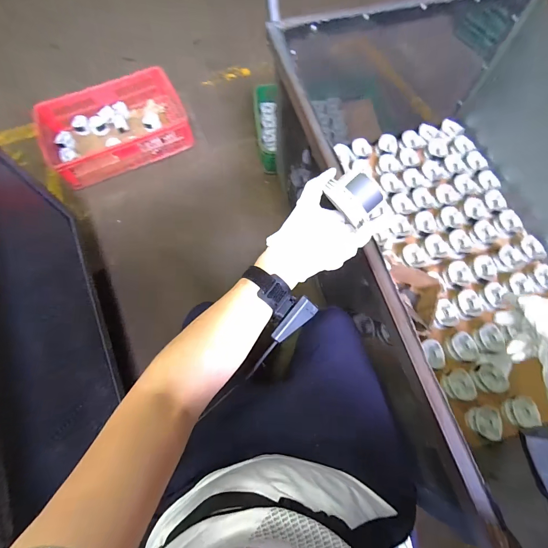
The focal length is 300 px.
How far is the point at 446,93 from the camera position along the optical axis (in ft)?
4.54

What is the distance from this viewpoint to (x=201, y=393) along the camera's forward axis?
0.33 m

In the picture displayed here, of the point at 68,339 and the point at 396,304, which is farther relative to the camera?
the point at 68,339

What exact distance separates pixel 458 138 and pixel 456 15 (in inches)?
22.91

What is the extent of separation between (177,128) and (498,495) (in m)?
1.60

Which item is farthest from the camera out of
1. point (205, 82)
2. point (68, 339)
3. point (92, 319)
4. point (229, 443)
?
point (205, 82)

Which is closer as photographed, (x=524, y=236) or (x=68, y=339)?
(x=68, y=339)

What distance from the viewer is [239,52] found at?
1.60 metres

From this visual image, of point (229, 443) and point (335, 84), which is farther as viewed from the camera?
point (335, 84)

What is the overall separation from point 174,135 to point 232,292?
1.27 metres

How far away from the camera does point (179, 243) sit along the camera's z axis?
1420mm

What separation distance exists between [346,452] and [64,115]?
1746 mm

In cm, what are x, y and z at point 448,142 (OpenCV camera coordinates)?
(63.9, -48.2, 110.1)

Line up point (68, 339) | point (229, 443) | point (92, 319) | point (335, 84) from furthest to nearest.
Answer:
point (335, 84), point (92, 319), point (68, 339), point (229, 443)

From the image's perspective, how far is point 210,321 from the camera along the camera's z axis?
1.149 feet

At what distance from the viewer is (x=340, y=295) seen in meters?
0.83

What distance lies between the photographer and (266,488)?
35.6 cm

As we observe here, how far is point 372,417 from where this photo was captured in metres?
0.47

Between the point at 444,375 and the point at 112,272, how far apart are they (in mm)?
1189

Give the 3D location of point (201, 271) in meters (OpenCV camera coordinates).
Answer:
(-0.336, -0.012, 1.399)

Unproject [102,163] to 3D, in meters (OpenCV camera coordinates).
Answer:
(-0.739, -0.477, 1.299)

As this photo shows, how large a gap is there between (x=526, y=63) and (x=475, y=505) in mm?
1140

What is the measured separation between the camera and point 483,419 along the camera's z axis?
29.99 inches
